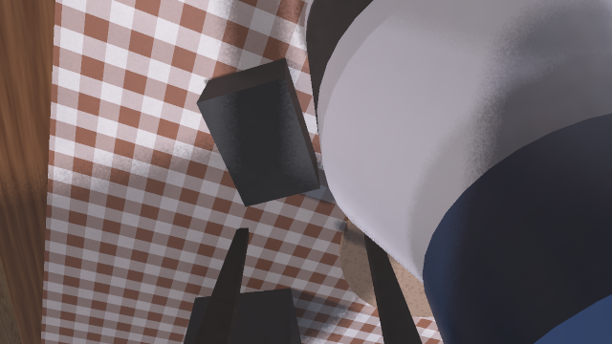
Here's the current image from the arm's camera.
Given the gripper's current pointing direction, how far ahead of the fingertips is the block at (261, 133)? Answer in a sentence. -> To be level with the block at (261, 133), the gripper must still advance 5 mm.
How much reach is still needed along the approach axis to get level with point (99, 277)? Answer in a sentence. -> Along the tool axis, point (99, 277) sits beyond the tool tip by 22 mm.
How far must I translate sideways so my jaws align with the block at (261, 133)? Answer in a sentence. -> The off-center distance of the block at (261, 133) from the gripper centerline is 14 mm left.
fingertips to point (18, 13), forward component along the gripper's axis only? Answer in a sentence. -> Point (18, 13) lies ahead of the gripper tips, along the gripper axis, by 25 mm.
